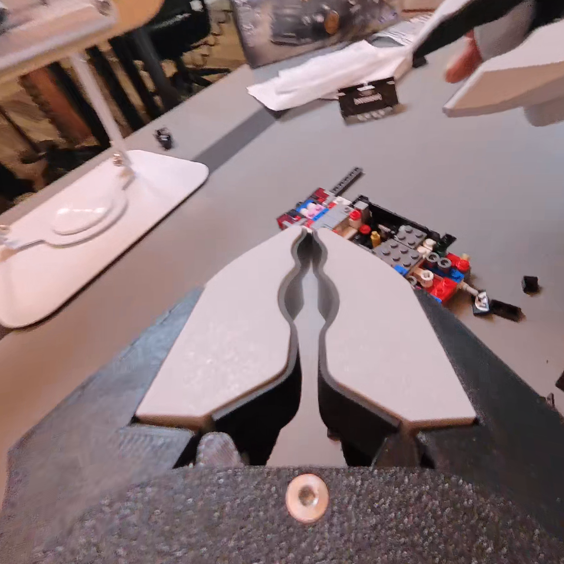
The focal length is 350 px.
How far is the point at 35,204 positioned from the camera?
427 mm

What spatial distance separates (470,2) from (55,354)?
13.00 inches

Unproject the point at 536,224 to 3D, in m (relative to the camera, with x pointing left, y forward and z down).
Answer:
(-0.182, 0.229, -0.041)

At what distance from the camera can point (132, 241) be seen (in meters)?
0.329

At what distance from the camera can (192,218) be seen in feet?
1.101

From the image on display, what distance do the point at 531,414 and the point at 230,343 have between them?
0.200 feet

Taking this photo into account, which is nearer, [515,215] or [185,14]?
[515,215]

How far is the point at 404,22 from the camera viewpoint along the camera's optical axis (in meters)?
0.514

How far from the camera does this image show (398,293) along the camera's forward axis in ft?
0.299

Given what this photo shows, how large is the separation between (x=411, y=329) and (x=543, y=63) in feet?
0.418

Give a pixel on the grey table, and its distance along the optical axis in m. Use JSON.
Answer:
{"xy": [483, 178], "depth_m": 0.270}

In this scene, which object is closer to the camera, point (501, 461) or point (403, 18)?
point (501, 461)

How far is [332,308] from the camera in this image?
0.090 meters

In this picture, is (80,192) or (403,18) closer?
(80,192)

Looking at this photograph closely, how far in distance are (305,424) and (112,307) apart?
18.2 centimetres

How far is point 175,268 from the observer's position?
0.979 feet

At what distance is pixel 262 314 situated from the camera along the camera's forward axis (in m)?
0.087

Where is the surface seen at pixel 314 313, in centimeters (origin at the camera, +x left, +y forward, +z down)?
(-2.3, 23.4, 2.0)
